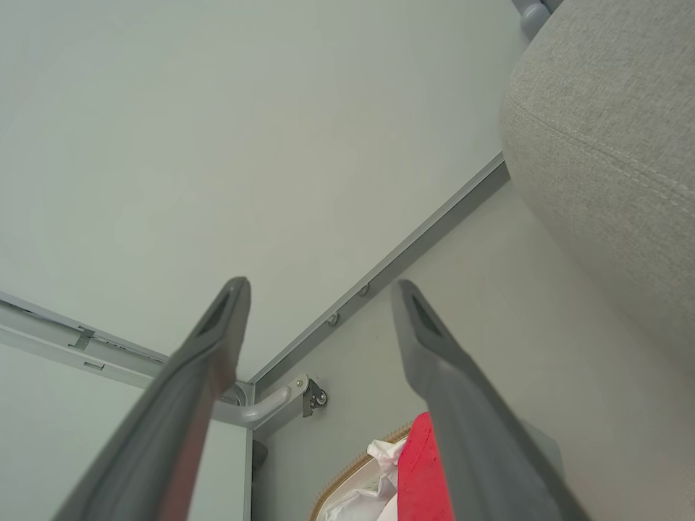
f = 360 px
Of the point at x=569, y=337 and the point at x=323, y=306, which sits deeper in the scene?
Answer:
the point at x=323, y=306
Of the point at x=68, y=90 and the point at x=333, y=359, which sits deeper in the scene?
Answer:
the point at x=333, y=359
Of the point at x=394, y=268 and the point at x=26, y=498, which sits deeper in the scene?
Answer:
the point at x=394, y=268
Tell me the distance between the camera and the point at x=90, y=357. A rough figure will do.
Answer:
65 centimetres
